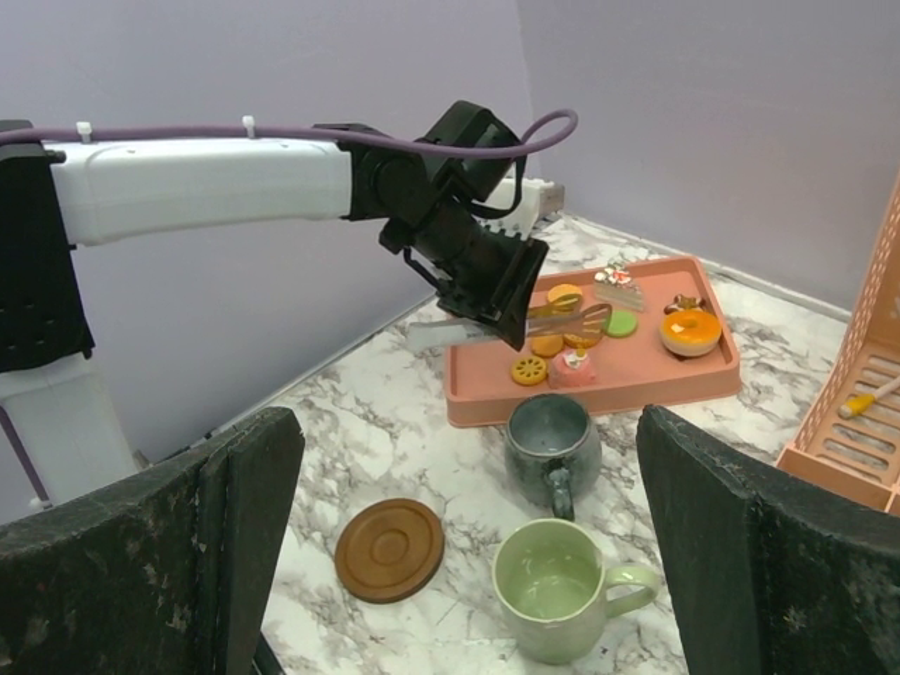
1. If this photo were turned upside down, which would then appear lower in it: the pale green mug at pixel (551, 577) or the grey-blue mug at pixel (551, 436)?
The grey-blue mug
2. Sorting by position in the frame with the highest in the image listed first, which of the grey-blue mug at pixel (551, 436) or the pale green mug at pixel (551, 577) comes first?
The grey-blue mug
